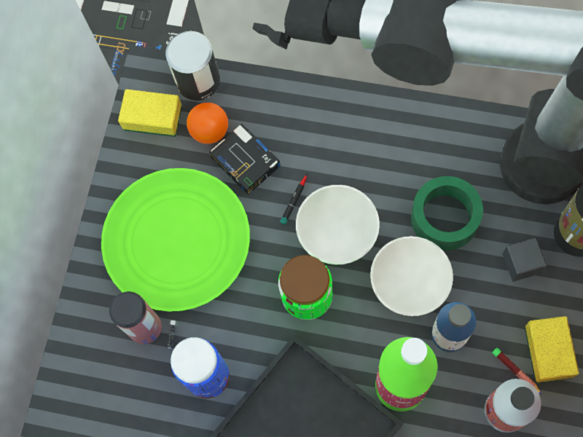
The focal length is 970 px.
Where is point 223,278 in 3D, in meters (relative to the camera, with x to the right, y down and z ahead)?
(-0.106, 0.094, 1.504)

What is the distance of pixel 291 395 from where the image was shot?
1453mm

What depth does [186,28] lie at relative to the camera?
2641 mm

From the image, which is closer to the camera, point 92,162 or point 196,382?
point 196,382

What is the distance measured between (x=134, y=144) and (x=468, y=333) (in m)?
0.627

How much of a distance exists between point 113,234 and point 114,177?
104 mm

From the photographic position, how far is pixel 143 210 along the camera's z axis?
1.553m

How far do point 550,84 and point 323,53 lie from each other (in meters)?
0.509

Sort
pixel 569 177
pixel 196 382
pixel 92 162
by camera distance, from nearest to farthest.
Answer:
pixel 196 382, pixel 569 177, pixel 92 162

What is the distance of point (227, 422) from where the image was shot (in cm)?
143.5

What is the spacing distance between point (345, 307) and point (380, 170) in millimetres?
233

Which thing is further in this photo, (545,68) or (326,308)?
(326,308)

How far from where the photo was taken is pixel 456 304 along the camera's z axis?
1.343 metres

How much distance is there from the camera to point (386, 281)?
1.496 meters

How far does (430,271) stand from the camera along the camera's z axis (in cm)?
149.8

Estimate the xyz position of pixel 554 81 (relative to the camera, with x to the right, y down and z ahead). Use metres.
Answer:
(0.572, -0.299, 2.105)

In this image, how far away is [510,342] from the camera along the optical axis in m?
1.464

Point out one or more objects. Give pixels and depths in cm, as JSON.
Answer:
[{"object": "can", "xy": [193, 65], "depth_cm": 151.2}, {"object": "plate", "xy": [175, 239], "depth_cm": 153.8}]
